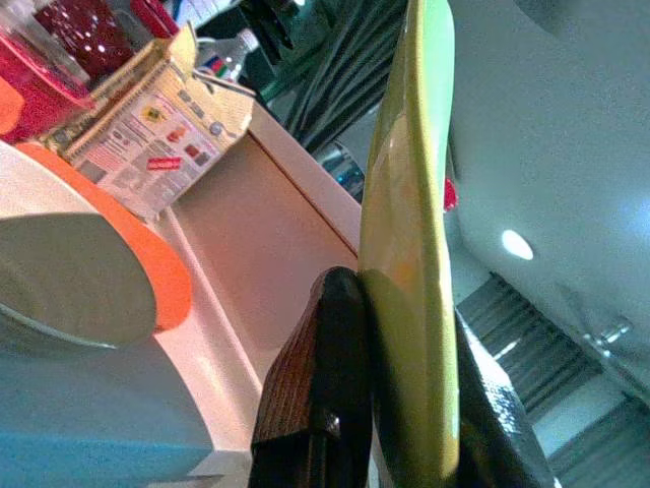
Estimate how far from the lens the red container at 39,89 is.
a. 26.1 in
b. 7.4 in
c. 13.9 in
c

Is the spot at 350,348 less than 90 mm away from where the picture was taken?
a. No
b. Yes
b

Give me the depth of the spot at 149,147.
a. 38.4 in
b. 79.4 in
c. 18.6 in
c

